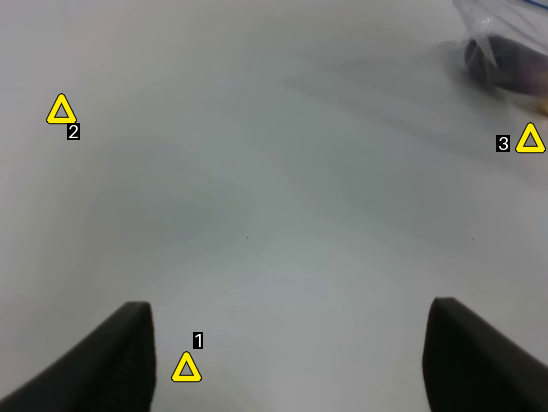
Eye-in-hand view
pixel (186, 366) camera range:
10.8 inches
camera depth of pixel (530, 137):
15.7 inches
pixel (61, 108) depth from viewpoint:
15.6 inches
